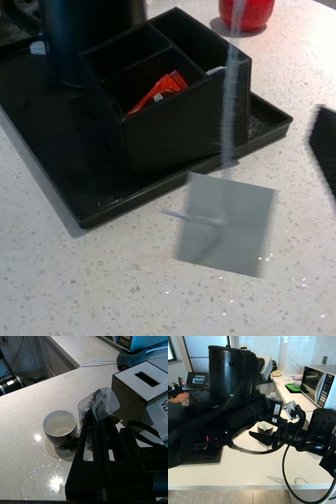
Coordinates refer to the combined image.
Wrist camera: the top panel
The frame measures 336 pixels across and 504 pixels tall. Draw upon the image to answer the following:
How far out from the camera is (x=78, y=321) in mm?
332

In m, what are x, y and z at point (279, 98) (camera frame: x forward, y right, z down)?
(0.529, 0.125, -0.078)

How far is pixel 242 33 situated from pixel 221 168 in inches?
11.13

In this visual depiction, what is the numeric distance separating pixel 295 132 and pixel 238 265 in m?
0.182

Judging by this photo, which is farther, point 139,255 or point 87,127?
point 87,127

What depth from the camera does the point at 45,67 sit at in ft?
1.991

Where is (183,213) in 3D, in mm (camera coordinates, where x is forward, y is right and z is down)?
(400, 13, 38)

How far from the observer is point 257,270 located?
14.18 inches

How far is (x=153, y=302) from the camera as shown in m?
0.342

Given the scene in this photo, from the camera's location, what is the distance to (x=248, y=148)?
0.454m

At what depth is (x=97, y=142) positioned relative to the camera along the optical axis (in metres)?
0.476

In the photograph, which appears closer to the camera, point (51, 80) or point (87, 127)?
point (87, 127)

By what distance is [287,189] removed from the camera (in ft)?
1.394

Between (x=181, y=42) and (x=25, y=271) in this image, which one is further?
(x=181, y=42)

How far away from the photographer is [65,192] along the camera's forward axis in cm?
42.3

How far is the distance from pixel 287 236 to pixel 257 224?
2.6 cm

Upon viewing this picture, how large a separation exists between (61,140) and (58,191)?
0.268 feet

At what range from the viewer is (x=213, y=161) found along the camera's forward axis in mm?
438

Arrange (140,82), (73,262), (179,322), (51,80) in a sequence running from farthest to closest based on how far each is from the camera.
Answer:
(51,80)
(140,82)
(73,262)
(179,322)

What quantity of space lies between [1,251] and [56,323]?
0.293 ft

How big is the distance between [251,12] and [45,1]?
0.284 m

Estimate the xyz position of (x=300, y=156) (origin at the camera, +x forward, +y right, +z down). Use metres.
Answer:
(0.458, 0.126, -0.012)

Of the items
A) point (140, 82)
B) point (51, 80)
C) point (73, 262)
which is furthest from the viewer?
point (51, 80)
